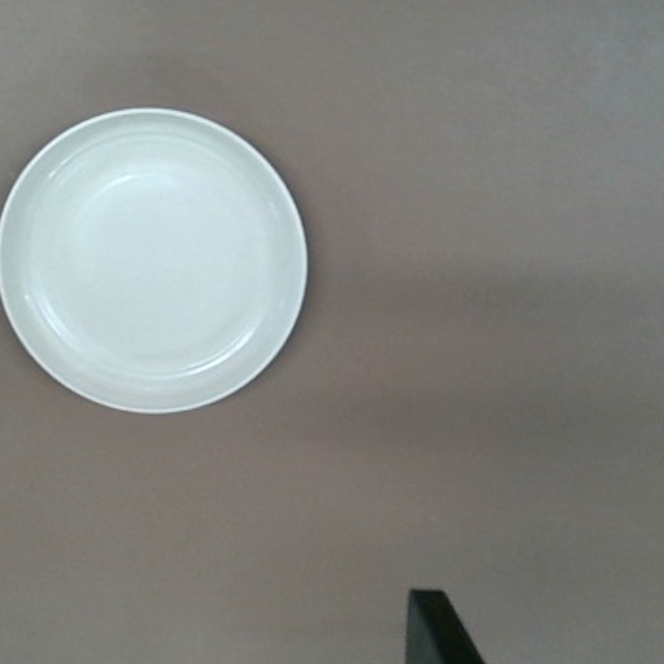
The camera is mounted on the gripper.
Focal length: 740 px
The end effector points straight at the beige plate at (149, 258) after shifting 5.0 centimeters to the left and 7.3 centimeters up.
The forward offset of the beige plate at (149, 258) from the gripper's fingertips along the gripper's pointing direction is 34.1 centimeters.
